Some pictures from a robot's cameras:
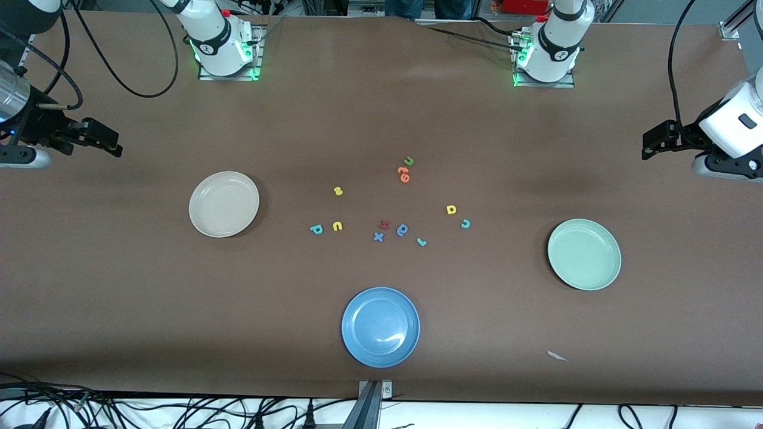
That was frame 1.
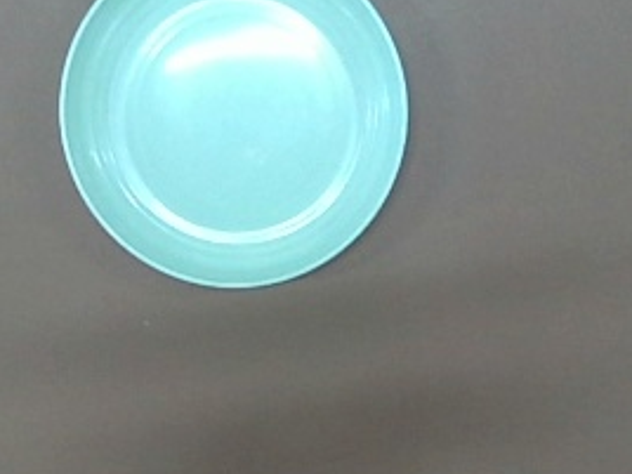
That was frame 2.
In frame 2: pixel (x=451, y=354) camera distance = 22.3 inches
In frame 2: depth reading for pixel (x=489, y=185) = 21.7 inches
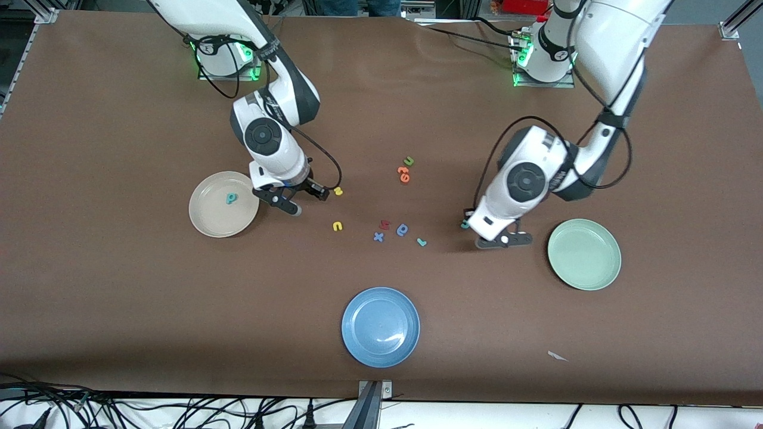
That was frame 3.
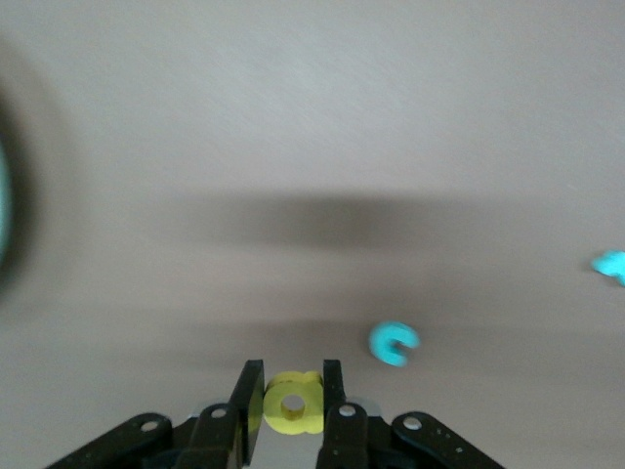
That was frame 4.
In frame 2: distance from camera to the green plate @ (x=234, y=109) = 21.2 inches
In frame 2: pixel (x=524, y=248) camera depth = 21.9 inches
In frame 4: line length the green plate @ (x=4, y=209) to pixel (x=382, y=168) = 8.6 inches
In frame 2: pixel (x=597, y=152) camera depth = 21.6 inches
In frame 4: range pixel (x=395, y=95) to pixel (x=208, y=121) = 4.0 inches
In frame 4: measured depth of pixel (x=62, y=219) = 8.8 inches
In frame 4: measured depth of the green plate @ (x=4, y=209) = 8.5 inches
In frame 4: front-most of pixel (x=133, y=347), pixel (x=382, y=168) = pixel (x=382, y=168)
